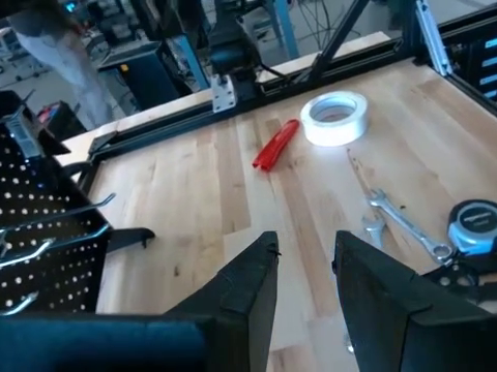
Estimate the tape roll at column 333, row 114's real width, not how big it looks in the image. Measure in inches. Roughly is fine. About 4in.
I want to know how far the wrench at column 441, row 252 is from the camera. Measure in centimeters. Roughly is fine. About 38cm.
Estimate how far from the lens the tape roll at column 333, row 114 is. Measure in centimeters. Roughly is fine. About 61cm.
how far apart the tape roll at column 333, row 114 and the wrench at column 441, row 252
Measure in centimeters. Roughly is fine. About 32cm.
